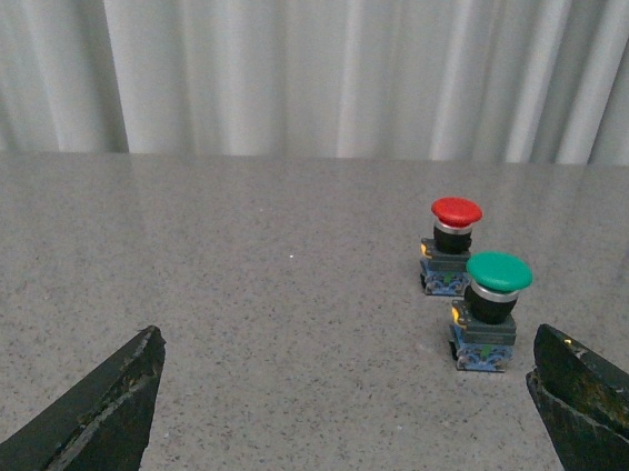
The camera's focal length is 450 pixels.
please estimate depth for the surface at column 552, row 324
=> 0.339 meters from the camera.
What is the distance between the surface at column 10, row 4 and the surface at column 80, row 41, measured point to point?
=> Estimated: 0.089 meters.
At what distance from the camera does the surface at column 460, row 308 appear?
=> It's 0.286 meters away.
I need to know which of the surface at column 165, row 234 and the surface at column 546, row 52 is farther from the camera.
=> The surface at column 546, row 52 sits farther back.
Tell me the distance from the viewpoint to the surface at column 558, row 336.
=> It's about 0.093 meters away.
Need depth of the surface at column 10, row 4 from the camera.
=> 0.564 meters or so.
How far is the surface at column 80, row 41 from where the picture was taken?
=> That's 0.595 meters.
